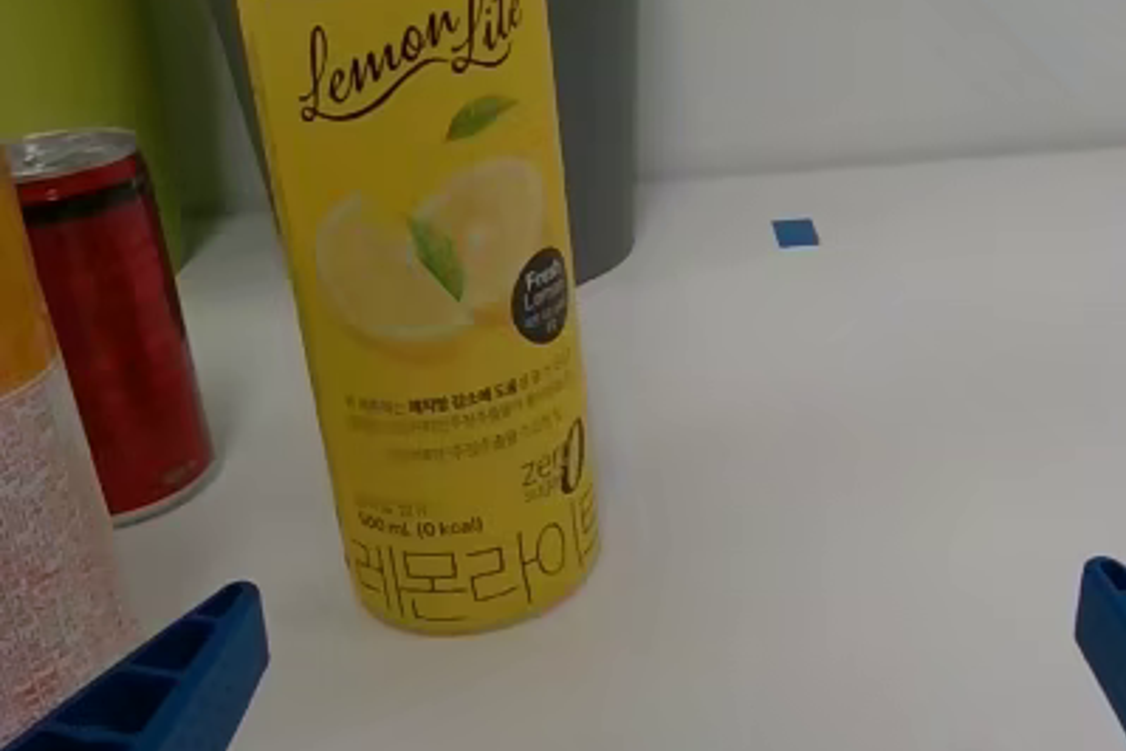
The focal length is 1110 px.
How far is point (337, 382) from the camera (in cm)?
23.9
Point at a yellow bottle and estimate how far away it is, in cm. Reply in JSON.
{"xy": [396, 38], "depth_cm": 20.9}
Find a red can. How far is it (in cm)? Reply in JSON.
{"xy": [91, 218], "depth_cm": 28.7}
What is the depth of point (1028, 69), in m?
0.607
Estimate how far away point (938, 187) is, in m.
0.570
